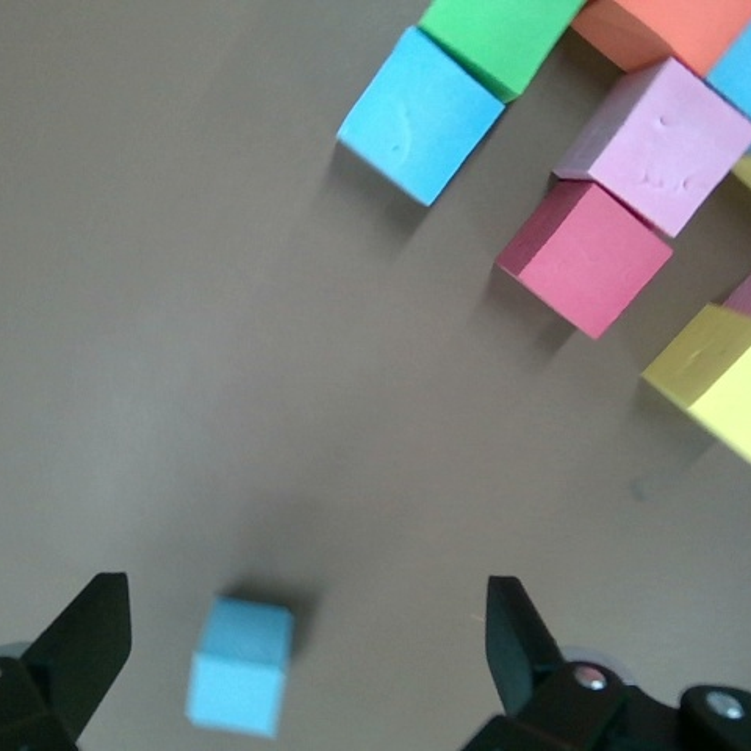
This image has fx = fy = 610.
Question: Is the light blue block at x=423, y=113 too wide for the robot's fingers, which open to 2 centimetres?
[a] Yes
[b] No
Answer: a

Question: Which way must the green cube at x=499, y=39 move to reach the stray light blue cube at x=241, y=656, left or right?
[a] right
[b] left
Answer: b

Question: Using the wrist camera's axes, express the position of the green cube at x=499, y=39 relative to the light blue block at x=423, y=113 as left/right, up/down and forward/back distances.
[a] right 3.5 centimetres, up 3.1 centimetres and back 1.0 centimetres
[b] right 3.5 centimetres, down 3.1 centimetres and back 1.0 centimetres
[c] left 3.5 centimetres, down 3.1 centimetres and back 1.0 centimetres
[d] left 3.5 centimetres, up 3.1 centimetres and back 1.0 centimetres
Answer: a

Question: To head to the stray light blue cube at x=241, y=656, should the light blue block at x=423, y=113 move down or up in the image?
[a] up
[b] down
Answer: b

